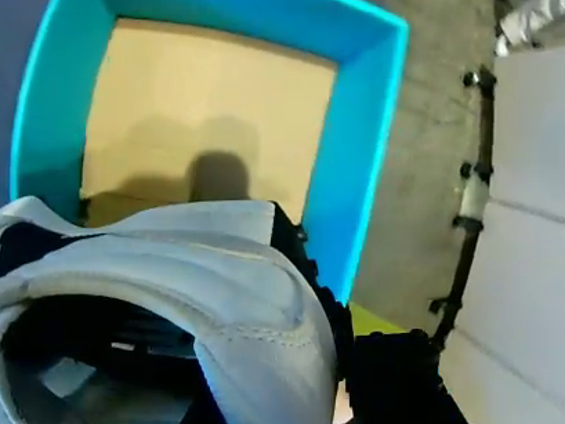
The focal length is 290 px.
Prompt: What's the camera depth reading for point 493,130?
Response: 131.9cm, roughly.

Prompt: What depth does the camera see point 412,216 at?
Response: Roughly 133.4cm from the viewpoint.

Prompt: Where along the depth axis is point 332,225, counting from the camera?
Response: The camera is 27.6cm from point 332,225.

Prompt: Between point 486,2 and point 276,31, which is further from where the shot was taken?
Response: It's point 486,2.

Prompt: What depth would a depth sensor at the camera report for point 76,200?
Response: It's roughly 28.1cm from the lens.

